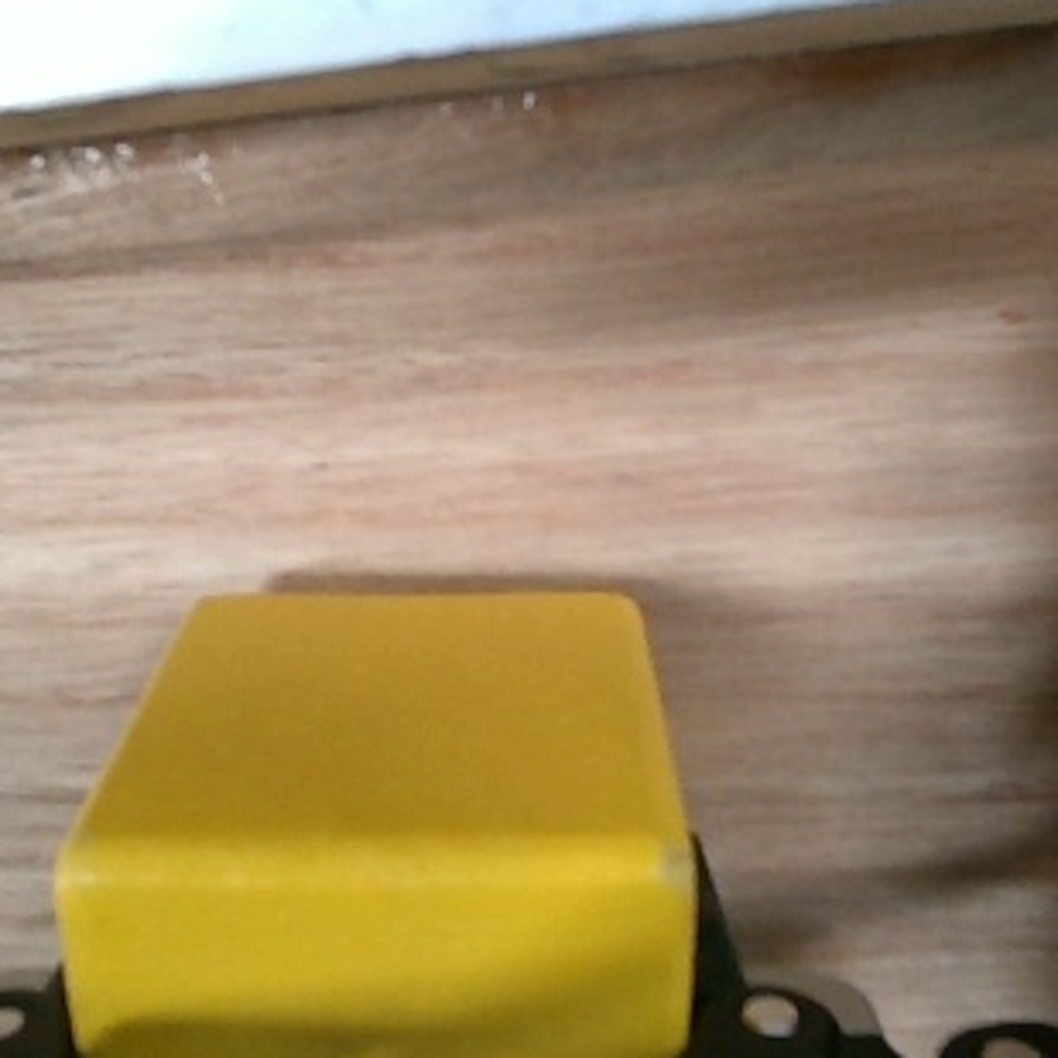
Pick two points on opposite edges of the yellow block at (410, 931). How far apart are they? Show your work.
Actual span ~ 4.7 cm
Endpoints: (63, 931), (689, 931)
Span in pixels = 689 - 63 = 626 px
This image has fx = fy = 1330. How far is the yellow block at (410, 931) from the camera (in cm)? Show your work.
Distance = focal length * actual span / span in pixels = 1330 * 4.7 / 626 = 10.0 cm
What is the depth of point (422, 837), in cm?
9.8
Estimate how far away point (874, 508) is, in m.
0.145
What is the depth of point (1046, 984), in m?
0.155
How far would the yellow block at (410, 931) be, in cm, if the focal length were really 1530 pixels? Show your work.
Distance = focal length * actual span / span in pixels = 1530 * 4.7 / 626 = 11.5 cm
